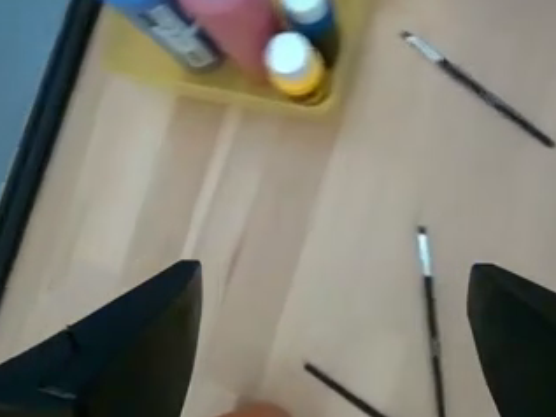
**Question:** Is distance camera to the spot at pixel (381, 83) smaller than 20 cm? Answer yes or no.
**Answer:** No.

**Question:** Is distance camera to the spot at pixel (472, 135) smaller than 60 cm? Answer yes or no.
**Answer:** Yes.

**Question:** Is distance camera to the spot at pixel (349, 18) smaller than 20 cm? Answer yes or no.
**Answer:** No.

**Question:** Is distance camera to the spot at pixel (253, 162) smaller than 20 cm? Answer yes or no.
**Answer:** No.

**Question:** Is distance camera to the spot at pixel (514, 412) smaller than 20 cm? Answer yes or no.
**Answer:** Yes.

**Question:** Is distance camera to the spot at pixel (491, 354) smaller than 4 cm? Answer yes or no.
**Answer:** No.

